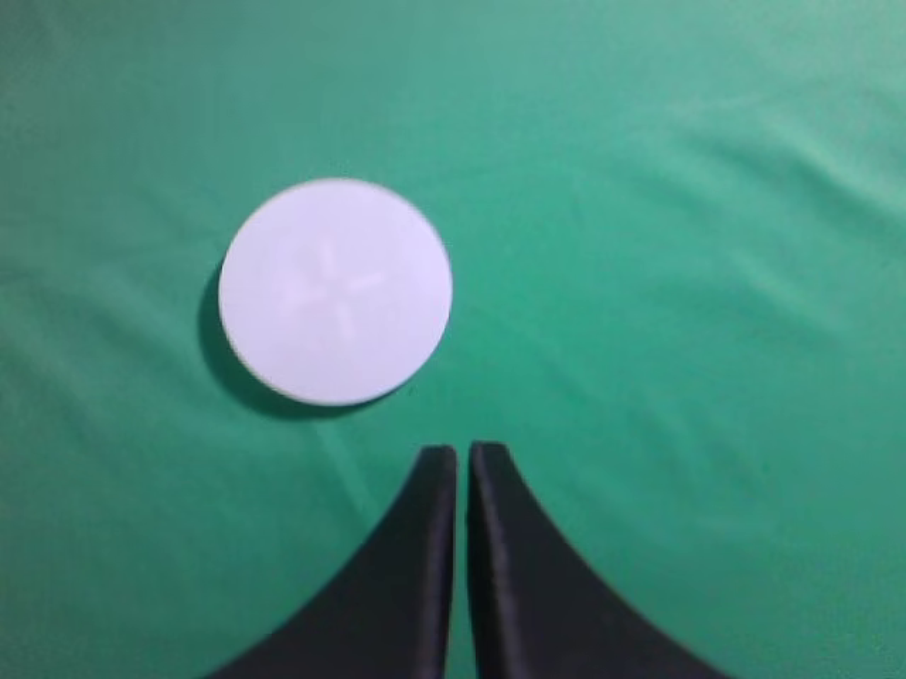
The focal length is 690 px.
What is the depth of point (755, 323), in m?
0.335
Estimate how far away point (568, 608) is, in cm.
7.2
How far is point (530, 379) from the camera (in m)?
0.346
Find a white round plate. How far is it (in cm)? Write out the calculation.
Pixel: (337, 282)
Opposite edges: (253, 373), (416, 210)
Apparent size = √((416 - 253)² + (373 - 210)²) = 231 px
Physical size ≈ 11.8 cm
Distance = focal length · physical size / apparent size = 690 · 11.8 / 231 = 35.2 cm
